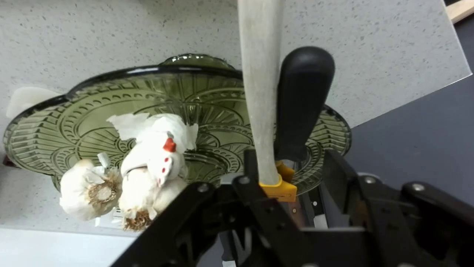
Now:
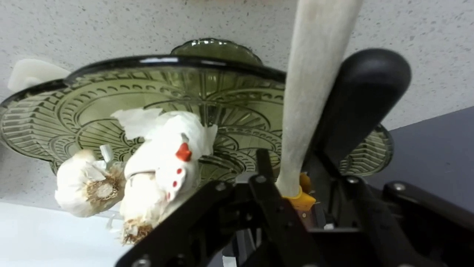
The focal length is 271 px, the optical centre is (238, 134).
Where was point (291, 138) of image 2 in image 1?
[256, 126]
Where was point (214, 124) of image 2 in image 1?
[195, 123]
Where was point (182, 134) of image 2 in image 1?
[167, 132]
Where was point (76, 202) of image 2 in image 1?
[80, 206]
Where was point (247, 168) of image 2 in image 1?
[231, 164]
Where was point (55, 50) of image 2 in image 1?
[49, 77]
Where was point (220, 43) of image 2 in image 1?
[197, 57]
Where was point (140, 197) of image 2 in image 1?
[136, 188]
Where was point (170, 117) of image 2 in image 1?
[157, 119]
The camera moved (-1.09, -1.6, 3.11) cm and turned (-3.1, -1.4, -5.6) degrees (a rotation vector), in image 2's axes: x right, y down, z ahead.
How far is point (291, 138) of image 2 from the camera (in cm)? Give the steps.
Match in image 1: (256, 126)
Lens distortion: small
With the camera's turn undone = (256, 126) rotated by (3.1, 1.4, 5.6) degrees = (264, 113)
Parallax in x = 264 - 291 = -27 px
Pixels from centre = 264 - 238 = 26 px
Depth = (focal length × move right - pixels from centre × move ahead) / parallax = (271 × (-1.09) - 26 × 3.11) / (-27) = (-295.39 - 80.86) / (-27) = -376.25 / (-27) = 13.9 cm
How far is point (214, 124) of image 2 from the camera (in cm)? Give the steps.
Match in image 1: (195, 123)
Lens distortion: small
With the camera's turn undone = (195, 123) rotated by (3.1, 1.4, 5.6) degrees = (204, 105)
Parallax in y = 105 - 124 = -19 px
Pixels from centre = 105 - 134 = -29 px
Depth = (focal length × move down - pixels from centre × move ahead) / parallax = (271 × (-1.6) - (-29) × 3.11) / (-19) = (-433.6 - (-90.19)) / (-19) = -343.41 / (-19) = 18.1 cm
